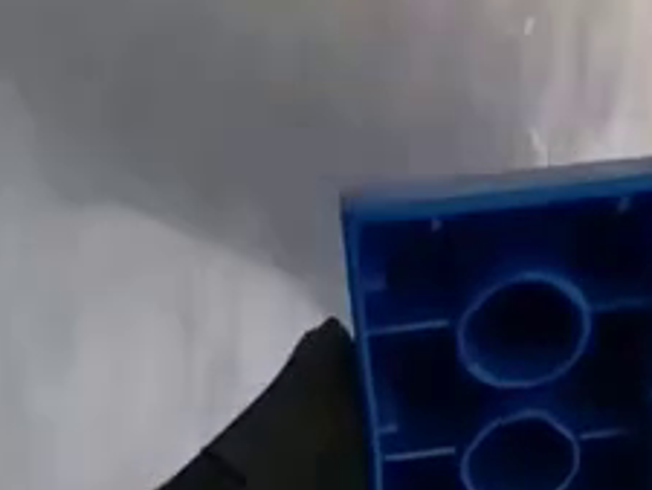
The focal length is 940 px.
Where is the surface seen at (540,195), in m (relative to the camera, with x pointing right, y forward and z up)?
(0.018, 0.079, 0.004)

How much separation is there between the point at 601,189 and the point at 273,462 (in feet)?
0.12

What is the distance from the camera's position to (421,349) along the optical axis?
0.289ft

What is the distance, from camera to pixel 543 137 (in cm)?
11.3

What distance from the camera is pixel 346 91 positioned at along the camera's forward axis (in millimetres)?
106

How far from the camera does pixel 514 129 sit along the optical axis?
112 millimetres

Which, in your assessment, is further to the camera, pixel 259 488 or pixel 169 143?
pixel 169 143

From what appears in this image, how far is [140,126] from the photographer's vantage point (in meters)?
0.10

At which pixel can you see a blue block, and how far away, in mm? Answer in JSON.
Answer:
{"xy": [525, 363], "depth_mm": 86}

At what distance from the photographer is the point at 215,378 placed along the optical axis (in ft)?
0.40

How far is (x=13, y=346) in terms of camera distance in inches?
4.54

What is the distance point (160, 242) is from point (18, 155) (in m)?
0.02

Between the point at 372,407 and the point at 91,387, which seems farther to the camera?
the point at 91,387

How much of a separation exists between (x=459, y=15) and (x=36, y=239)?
5.4 centimetres

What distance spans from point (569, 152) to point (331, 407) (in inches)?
1.92

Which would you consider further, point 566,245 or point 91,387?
point 91,387

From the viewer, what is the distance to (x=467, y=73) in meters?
0.11

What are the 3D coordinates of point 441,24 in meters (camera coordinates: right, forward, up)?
(0.013, 0.104, 0.025)
